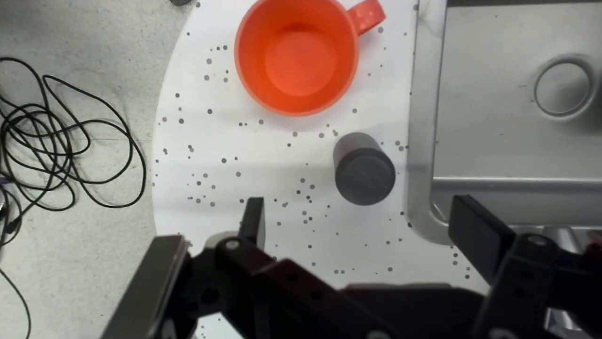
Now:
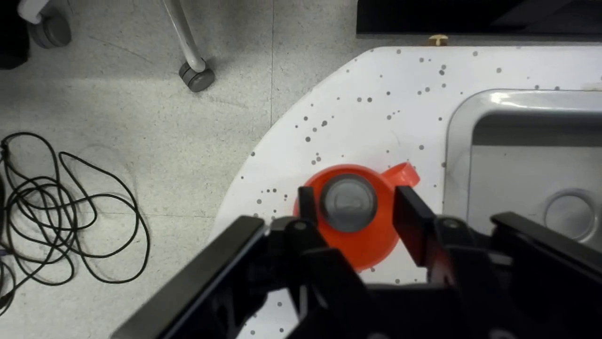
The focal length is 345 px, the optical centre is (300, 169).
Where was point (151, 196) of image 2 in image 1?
[142, 121]
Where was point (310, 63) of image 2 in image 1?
out of view
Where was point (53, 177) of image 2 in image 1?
[42, 104]
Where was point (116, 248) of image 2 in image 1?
[113, 174]
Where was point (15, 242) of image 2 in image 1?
[14, 171]
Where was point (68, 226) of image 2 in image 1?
[63, 151]
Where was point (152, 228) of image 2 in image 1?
[146, 153]
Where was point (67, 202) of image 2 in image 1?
[59, 129]
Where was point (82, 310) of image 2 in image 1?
[88, 233]
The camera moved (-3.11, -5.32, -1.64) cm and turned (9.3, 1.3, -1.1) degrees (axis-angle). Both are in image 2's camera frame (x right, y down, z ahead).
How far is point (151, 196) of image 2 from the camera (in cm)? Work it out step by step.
Match in image 1: (142, 121)
Lens distortion: small
Without the rotation = (142, 121) rotated by (-9.3, -1.3, 1.1) degrees = (134, 174)
Parallax in y = 174 - 196 = -22 px
Pixels from centre = 174 - 169 = 5 px
Depth = (focal length * move down - pixels from centre * move ahead) / parallax = (345 * (-5.32) - 5 * (-1.64)) / (-22) = (-1835.4 - (-8.2)) / (-22) = -1827.2 / (-22) = 83.1 cm
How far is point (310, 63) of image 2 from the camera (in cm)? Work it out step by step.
Match in image 1: out of view, so can't triangulate
Depth by eye ~ 78.1 cm
